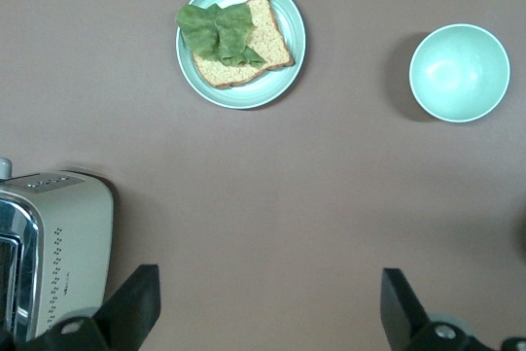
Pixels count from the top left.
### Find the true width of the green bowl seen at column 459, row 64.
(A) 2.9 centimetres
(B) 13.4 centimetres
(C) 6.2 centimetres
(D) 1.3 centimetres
B

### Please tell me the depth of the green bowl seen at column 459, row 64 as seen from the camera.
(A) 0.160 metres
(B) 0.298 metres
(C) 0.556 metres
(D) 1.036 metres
C

